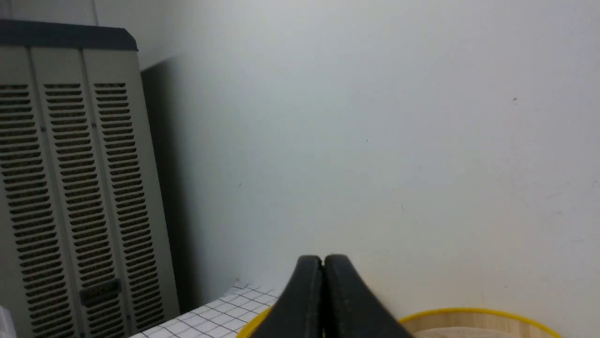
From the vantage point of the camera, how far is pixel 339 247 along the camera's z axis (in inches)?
27.52

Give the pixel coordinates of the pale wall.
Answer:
(375, 117)

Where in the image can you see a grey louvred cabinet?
(71, 187)

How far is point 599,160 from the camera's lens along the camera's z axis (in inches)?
16.64

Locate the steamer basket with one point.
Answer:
(468,313)

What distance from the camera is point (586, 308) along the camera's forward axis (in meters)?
0.45

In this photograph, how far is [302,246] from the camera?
2.506 ft

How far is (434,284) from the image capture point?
582mm
